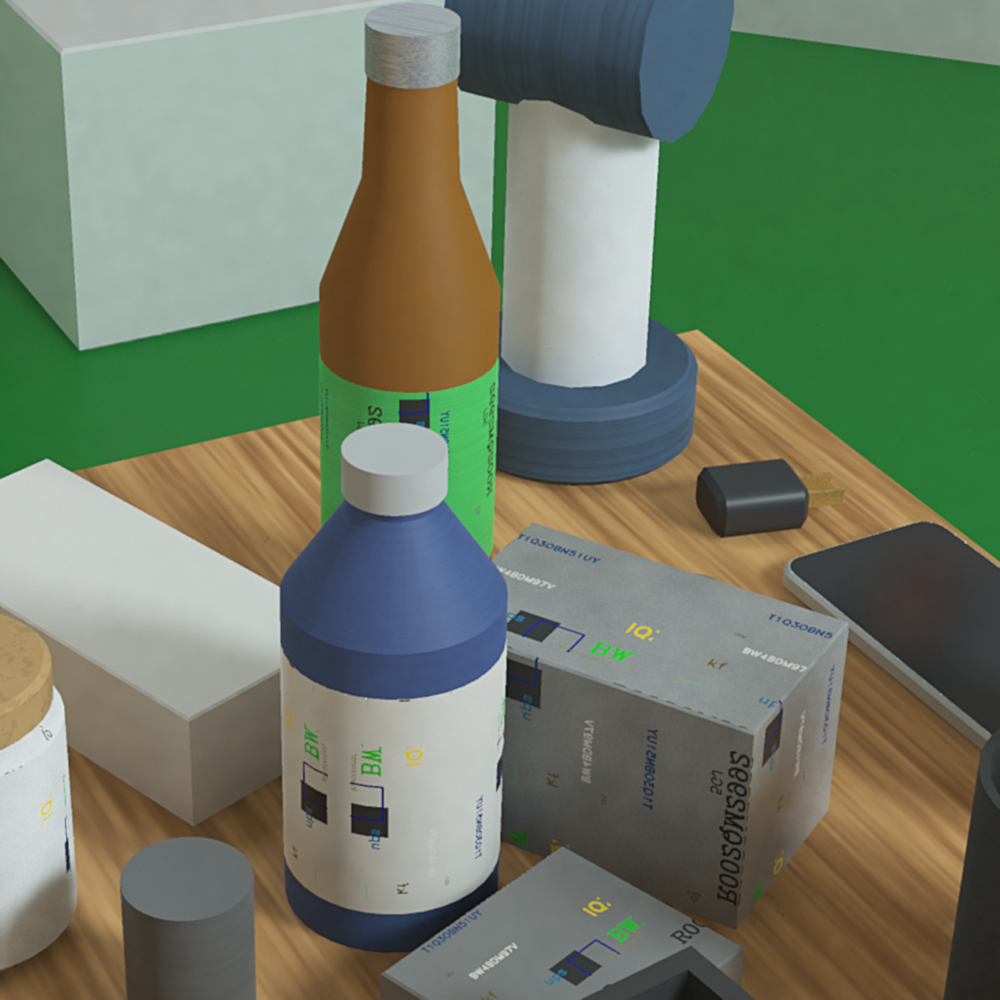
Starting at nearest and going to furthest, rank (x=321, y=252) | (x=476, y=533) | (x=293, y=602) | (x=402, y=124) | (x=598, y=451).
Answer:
(x=293, y=602) → (x=402, y=124) → (x=476, y=533) → (x=598, y=451) → (x=321, y=252)

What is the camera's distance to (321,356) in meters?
0.85

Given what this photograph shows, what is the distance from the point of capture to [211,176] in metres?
2.74

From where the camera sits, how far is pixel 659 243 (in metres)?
3.05

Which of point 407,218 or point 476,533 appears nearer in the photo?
point 407,218

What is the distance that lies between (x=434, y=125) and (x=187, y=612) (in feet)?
0.59

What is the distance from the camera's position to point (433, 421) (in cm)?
84.4

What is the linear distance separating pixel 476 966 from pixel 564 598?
0.431 ft

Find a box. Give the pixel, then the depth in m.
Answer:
(663, 721), 0.764 m

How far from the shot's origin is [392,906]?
2.508 ft

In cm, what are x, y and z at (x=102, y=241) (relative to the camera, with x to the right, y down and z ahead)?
(-41.9, -27.2, 271.4)

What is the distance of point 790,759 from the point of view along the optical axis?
0.79 meters

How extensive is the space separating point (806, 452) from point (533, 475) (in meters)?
0.12

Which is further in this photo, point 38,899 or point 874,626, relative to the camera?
point 874,626

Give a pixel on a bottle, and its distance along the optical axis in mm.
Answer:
(391,704), 727 mm

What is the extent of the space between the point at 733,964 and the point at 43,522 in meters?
0.30

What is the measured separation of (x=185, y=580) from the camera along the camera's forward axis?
0.87 m

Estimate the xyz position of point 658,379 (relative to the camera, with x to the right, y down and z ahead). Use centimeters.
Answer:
(6.3, -4.8, 102.1)

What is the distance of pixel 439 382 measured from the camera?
837mm
